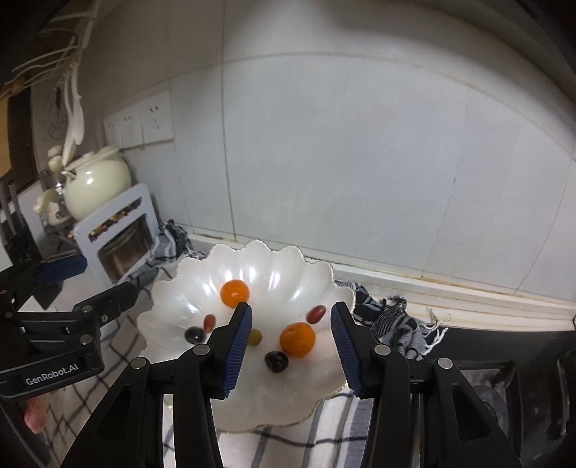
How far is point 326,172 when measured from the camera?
28.7 cm

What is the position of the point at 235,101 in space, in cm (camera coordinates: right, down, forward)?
(-7.9, -20.7, 25.7)

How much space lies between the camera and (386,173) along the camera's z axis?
261mm

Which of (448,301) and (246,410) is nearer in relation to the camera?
(246,410)

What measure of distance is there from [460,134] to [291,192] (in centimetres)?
25.9

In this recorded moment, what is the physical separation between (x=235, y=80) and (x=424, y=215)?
32.9 centimetres

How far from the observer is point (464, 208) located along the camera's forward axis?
24.4 centimetres

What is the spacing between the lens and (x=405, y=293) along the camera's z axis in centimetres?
34.4

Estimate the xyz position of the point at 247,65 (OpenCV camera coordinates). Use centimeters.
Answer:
(-6.0, -24.6, 22.1)

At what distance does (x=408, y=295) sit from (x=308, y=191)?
0.802 ft

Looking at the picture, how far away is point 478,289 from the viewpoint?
303 mm

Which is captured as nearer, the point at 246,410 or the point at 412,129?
the point at 246,410

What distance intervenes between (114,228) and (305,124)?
1.179ft

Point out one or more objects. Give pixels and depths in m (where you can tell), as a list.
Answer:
- dark stove [503, 374]
- crumpled checked cloth [392, 320]: 0.274 m
- white scalloped bowl [187, 284]: 0.313 m

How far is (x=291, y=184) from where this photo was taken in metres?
0.313

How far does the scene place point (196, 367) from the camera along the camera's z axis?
64mm

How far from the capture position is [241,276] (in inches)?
13.94

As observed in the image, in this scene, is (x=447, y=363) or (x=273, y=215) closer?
(x=447, y=363)
